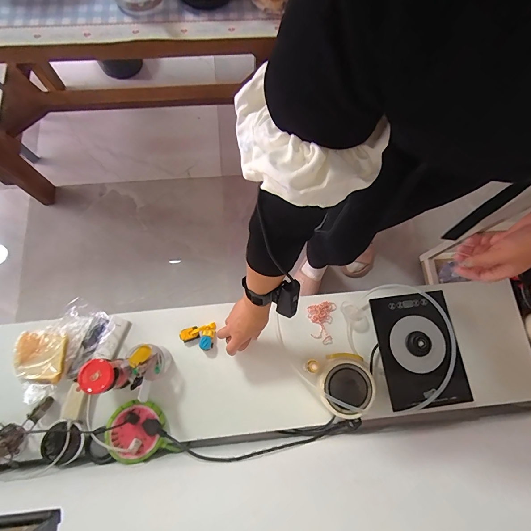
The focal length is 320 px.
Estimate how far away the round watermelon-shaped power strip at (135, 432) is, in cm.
68.3
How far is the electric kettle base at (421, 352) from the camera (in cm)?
75.5
